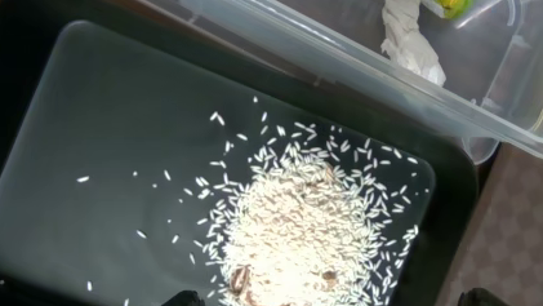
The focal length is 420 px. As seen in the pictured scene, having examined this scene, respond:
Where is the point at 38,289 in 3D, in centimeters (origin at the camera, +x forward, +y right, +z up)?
(27.1, -13.9, -8.3)

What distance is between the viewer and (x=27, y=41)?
256mm

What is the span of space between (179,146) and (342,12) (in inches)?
5.17

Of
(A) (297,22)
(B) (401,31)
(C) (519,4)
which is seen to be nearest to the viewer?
(A) (297,22)

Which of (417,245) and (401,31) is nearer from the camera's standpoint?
(401,31)

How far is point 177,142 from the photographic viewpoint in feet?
0.878

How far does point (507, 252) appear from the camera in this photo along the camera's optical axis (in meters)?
0.260

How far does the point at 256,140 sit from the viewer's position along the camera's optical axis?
0.265 metres

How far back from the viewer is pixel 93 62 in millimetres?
270

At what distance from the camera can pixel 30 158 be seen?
10.68 inches

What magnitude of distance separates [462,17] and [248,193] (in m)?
0.178

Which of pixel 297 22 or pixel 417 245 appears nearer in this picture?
pixel 297 22

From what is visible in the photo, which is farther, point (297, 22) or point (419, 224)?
point (419, 224)

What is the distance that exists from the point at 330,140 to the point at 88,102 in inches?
5.86

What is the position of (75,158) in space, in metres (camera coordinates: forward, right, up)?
(0.270, -0.117, -0.003)

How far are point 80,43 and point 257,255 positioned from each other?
6.56 inches

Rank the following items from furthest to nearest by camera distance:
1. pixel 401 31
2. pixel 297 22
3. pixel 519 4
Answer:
pixel 519 4 → pixel 401 31 → pixel 297 22

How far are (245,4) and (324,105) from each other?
0.337 ft

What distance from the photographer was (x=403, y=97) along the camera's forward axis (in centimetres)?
21.2

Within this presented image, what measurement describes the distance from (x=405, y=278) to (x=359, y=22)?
16.7cm

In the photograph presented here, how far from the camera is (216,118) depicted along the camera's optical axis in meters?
0.267

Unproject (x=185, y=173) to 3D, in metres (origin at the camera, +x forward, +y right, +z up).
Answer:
(0.267, -0.052, -0.013)

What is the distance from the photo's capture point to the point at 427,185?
26.3 centimetres
